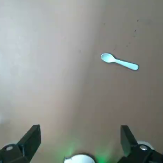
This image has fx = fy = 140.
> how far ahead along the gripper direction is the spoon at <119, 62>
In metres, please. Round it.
0.39 metres
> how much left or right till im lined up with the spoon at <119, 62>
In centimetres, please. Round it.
right 13 centimetres
